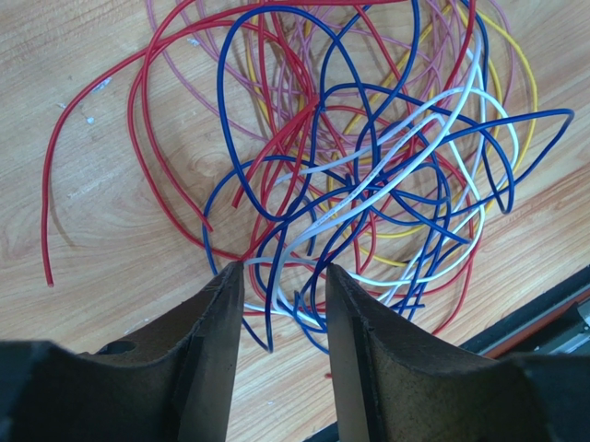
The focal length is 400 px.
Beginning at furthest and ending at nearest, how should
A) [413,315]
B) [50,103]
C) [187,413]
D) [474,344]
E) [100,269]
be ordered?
[474,344] → [413,315] → [100,269] → [50,103] → [187,413]

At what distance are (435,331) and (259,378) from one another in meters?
0.105

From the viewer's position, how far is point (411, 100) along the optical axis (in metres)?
0.172

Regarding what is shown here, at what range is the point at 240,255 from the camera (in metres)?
0.180

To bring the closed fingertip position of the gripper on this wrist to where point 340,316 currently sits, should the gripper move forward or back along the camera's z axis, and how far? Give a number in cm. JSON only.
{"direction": "back", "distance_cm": 4.3}

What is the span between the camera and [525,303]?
9.72 inches

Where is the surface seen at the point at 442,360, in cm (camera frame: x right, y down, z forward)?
(2.4, 2.2, 6.4)

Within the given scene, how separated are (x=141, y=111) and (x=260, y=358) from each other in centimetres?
12.9

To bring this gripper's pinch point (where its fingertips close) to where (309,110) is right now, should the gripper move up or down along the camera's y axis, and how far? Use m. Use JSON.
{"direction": "up", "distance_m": 0.064}

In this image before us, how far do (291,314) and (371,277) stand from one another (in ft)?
0.152

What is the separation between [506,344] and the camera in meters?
0.258

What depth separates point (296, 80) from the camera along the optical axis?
0.539 ft

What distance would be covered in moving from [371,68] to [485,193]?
0.306 feet

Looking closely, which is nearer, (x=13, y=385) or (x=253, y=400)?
(x=13, y=385)

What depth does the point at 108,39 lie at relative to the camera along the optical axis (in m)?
0.140

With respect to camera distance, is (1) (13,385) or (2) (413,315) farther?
(2) (413,315)

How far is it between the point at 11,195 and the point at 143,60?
0.071 meters

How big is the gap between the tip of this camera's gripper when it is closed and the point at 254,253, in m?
0.035

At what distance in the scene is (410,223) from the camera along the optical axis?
199 mm

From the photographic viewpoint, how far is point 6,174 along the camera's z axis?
143mm

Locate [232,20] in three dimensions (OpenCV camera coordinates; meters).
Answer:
(-0.023, -0.075, 0.148)

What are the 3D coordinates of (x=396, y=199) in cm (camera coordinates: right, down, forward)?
(4.7, -1.0, 18.6)

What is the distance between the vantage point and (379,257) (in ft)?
0.665

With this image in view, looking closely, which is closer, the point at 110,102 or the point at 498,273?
the point at 110,102

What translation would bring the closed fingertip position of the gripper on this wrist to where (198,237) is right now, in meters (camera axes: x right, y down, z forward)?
(-0.038, -0.013, 0.023)

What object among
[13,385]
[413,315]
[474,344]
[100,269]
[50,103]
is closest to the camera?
[13,385]

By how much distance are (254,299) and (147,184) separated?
0.073 m
